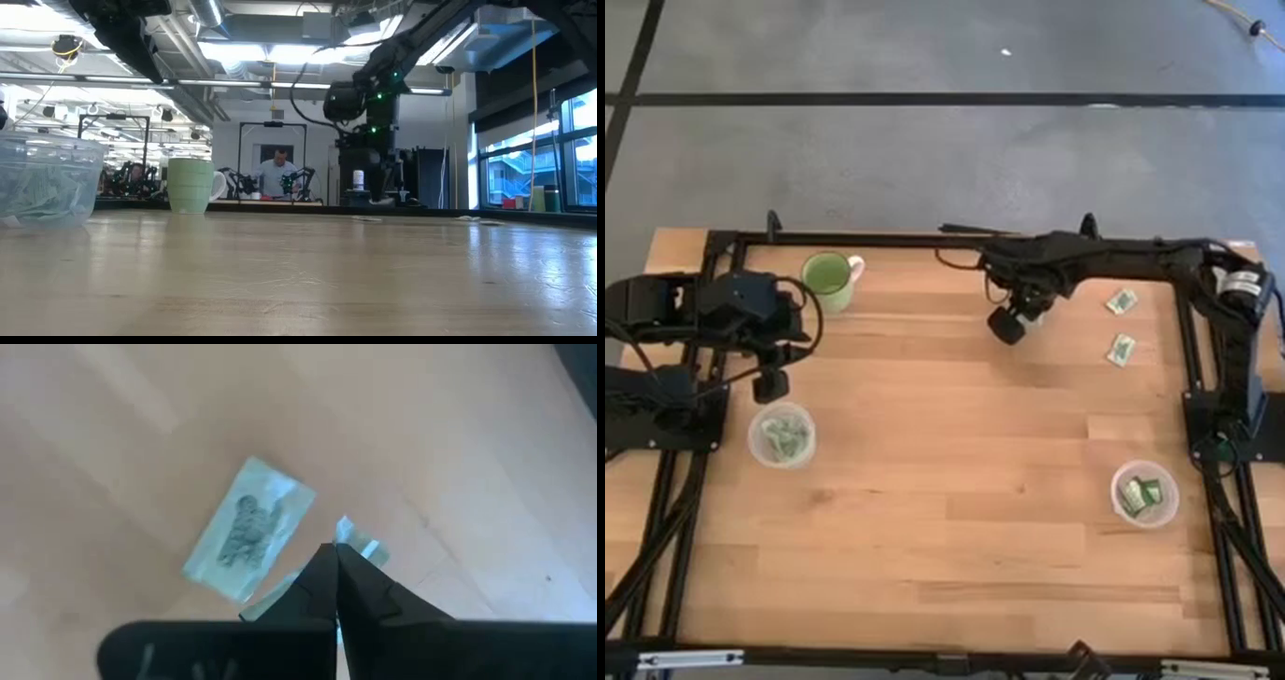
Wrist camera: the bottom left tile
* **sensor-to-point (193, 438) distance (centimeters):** 13
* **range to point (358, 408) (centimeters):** 13
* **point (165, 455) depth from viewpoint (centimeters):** 12
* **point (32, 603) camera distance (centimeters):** 13
